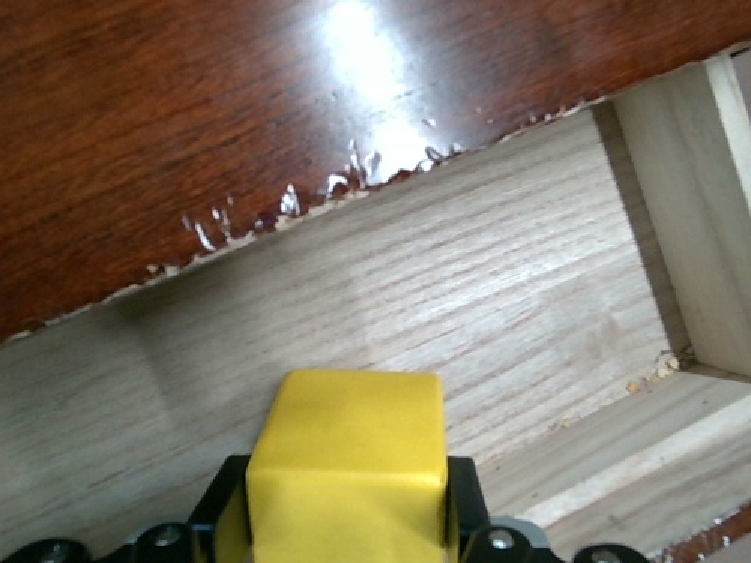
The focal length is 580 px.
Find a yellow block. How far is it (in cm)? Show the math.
Position in the image: (349, 463)
Edges: (248, 493), (443, 496)
Size in pixels = √((443 - 248)² + (496 - 493)²) = 195 px
Actual size ≈ 4.7 cm
Depth = focal length · actual size / size in pixels = 580 · 4.7 / 195 = 14.0 cm
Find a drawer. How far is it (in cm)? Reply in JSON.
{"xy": [589, 275], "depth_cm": 23.2}
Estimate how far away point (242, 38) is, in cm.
11.9
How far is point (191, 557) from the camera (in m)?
0.11
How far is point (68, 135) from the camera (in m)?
0.11
